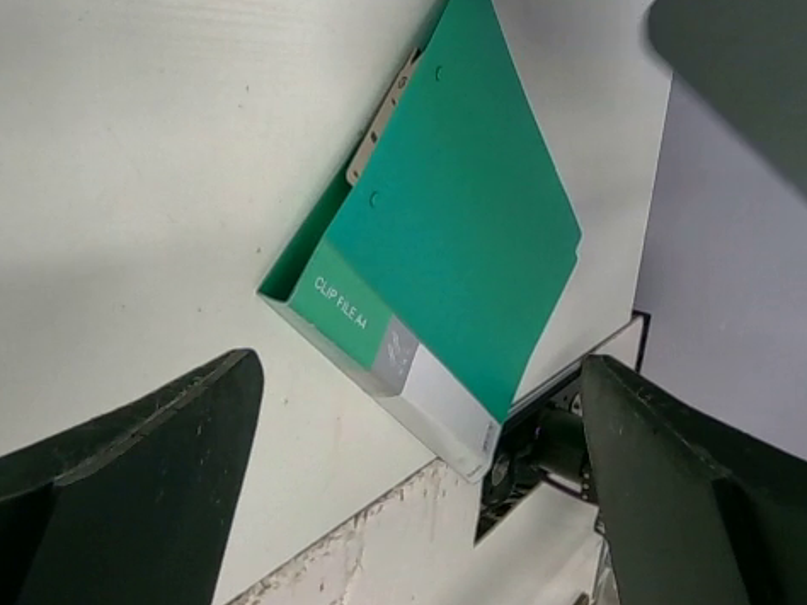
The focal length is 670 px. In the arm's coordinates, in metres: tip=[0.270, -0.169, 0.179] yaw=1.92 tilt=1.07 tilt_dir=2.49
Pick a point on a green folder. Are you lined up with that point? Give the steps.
Green folder: pixel (450, 242)
Where the gripper would land, going straight down: (43, 237)
Offset right in the image ≈ 0.240 m
Offset up in the image ≈ -0.066 m
Image right, in the arm's axes = (cos(yaw), sin(yaw)) = (cos(1.92), sin(1.92)) = (-0.342, 0.940)
Image up, in the arm's axes = (-sin(yaw), cos(yaw)) = (-0.940, -0.342)
Move = offset right · image right + offset up · image up = 0.240 · (-0.342, 0.940) + (-0.066) · (-0.940, -0.342) = (-0.020, 0.248) m
Goal = tip + move = (0.270, -0.169) + (-0.020, 0.248) = (0.250, 0.079) m
Distance to move = √((-0.020)² + 0.248²) = 0.249 m
Lined up (within 0.02 m)? 0.249 ≥ 0.02, so no
